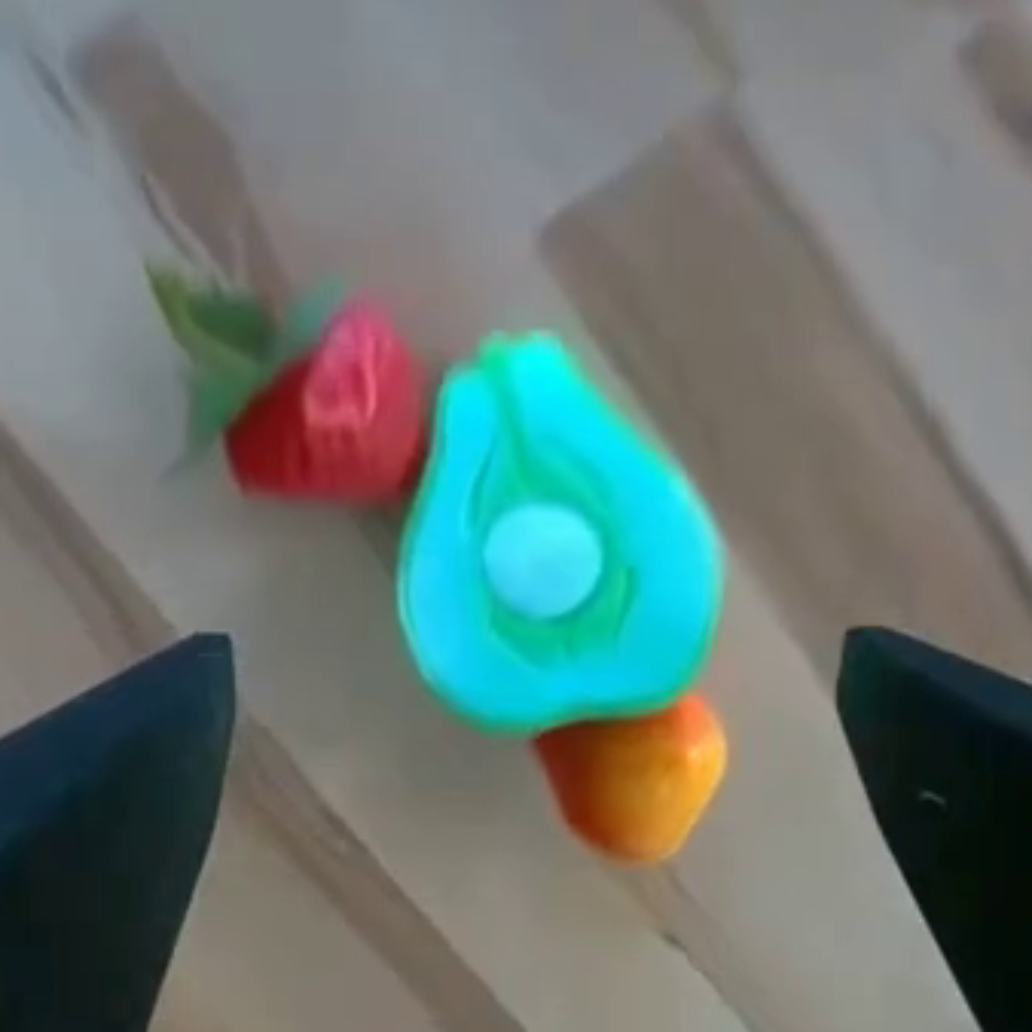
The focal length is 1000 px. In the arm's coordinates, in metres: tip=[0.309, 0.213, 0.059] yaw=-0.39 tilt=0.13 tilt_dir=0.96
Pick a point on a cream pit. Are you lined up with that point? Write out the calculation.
Cream pit: at (554, 569)
Spot straight below the gripper: (527, 566)
Offset right in the picture ≈ 0.004 m
Offset up in the picture ≈ -0.001 m
Picture right, in the arm's axes = (cos(yaw), sin(yaw)) = (cos(-0.39), sin(-0.39)) = (0.925, -0.380)
Picture up, in the arm's axes = (-sin(yaw), cos(yaw)) = (0.380, 0.925)
Move = offset right × picture right + offset up × picture up = 0.004 × (0.925, -0.380) + (-0.001) × (0.380, 0.925) = (0.003, -0.002) m
Goal = tip + move = (0.309, 0.213) + (0.003, -0.002) = (0.312, 0.211) m
Length of the move = √(0.003² + (-0.002)²) = 0.004 m
Lined up (within 0.02 m)? 0.004 < 0.02, so yes
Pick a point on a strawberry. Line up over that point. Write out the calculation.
Strawberry: at (322, 404)
Spot straight below the gripper: (527, 566)
Offset right in the picture ≈ -0.029 m
Offset up in the picture ≈ 0.024 m
Picture right, in the arm's axes = (cos(yaw), sin(yaw)) = (cos(-0.39), sin(-0.39)) = (0.925, -0.380)
Picture up, in the arm's axes = (-sin(yaw), cos(yaw)) = (0.380, 0.925)
Move = offset right × picture right + offset up × picture up = -0.029 × (0.925, -0.380) + 0.024 × (0.380, 0.925) = (-0.018, 0.033) m
Goal = tip + move = (0.309, 0.213) + (-0.018, 0.033) = (0.291, 0.246) m
Length of the move = √((-0.018)² + 0.033²) = 0.038 m
Lined up before moving (within 0.02 m)? 0.038 ≥ 0.02, so no
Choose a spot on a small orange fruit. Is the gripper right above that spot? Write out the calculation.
Small orange fruit: at (627, 777)
Spot straight below the gripper: (527, 566)
Offset right in the picture ≈ 0.015 m
Offset up in the picture ≈ -0.034 m
Picture right, in the arm's axes = (cos(yaw), sin(yaw)) = (cos(-0.39), sin(-0.39)) = (0.925, -0.380)
Picture up, in the arm's axes = (-sin(yaw), cos(yaw)) = (0.380, 0.925)
Move = offset right × picture right + offset up × picture up = 0.015 × (0.925, -0.380) + (-0.034) × (0.380, 0.925) = (0.001, -0.037) m
Goal = tip + move = (0.309, 0.213) + (0.001, -0.037) = (0.310, 0.176) m
Length of the move = √(0.001² + (-0.037)²) = 0.037 m
Lined up (within 0.02 m)? 0.037 ≥ 0.02, so no
